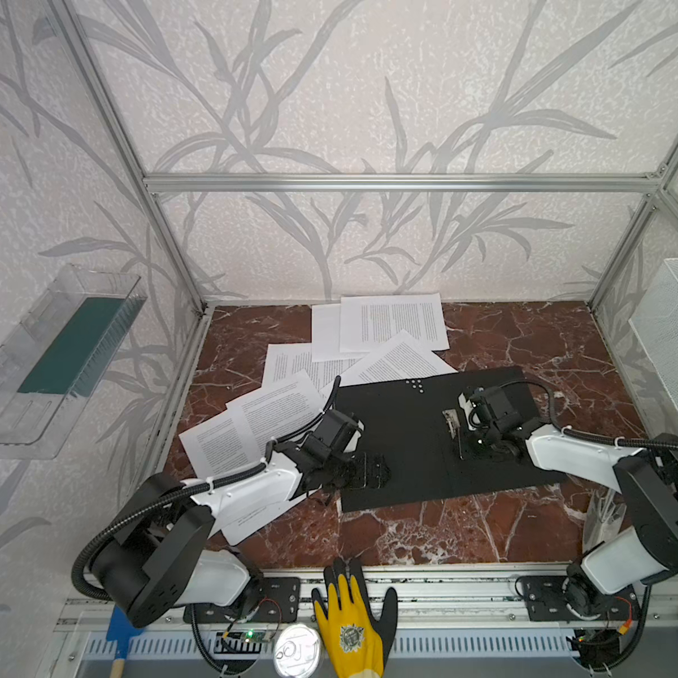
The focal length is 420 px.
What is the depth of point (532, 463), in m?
0.665
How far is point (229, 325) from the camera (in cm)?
118.8
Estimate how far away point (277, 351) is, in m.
1.123
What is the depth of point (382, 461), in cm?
79.7
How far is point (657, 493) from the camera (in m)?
0.465
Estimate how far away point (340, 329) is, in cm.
116.6
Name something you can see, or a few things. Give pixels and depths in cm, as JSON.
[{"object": "printed paper", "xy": [368, 322], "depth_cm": 119.1}, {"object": "yellow black work glove", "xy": [344, 595], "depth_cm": 73.9}]
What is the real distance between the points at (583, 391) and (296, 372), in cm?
73.5
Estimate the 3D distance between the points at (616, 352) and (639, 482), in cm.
82.9
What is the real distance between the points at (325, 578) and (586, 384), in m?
0.768
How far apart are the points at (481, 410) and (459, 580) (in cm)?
32.9
